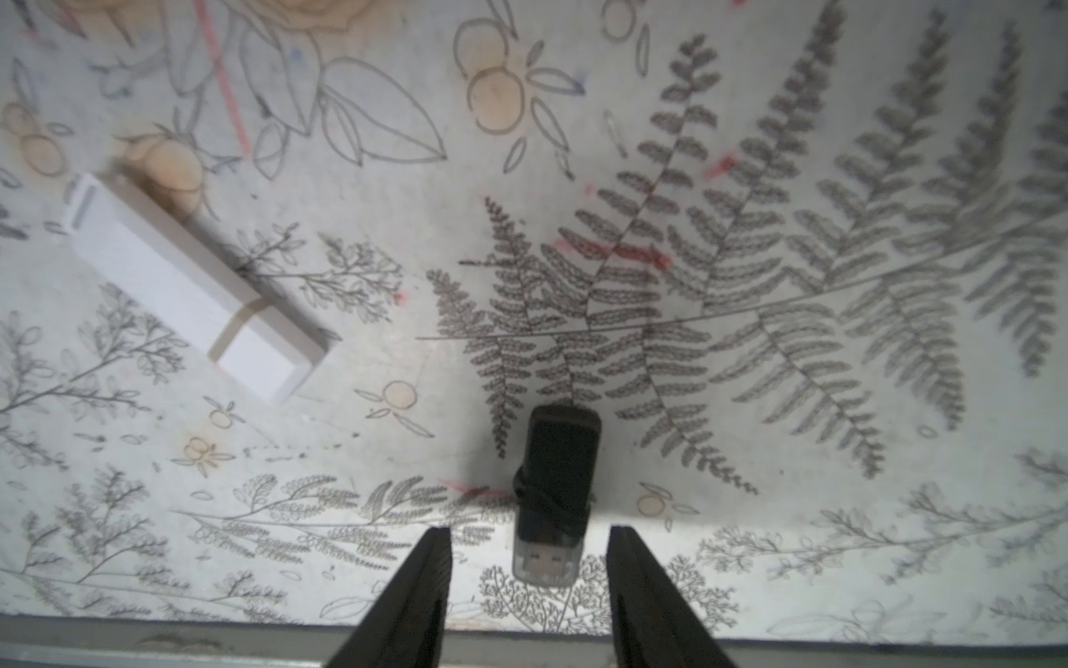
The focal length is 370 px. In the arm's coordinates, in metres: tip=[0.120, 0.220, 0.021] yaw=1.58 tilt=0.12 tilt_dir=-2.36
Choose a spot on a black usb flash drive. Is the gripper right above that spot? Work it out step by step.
Black usb flash drive: at (557, 463)
Going straight down, the gripper lands at: (533, 530)
Error right in the picture ≈ 0.006 m
Error up in the picture ≈ 0.020 m
Picture right, in the arm's axes = (cos(yaw), sin(yaw)) = (cos(1.58), sin(1.58)) = (-0.009, 1.000)
Picture up, in the arm's axes = (-sin(yaw), cos(yaw)) = (-1.000, -0.009)
Move = error right · picture right + error up · picture up = 0.006 · (-0.009, 1.000) + 0.020 · (-1.000, -0.009) = (-0.020, 0.006) m
Goal = tip + move = (0.120, 0.220) + (-0.020, 0.006) = (0.100, 0.226) m
Distance to move = √((-0.020)² + 0.006²) = 0.021 m
Lined up (within 0.02 m)? 0.021 ≥ 0.02, so no
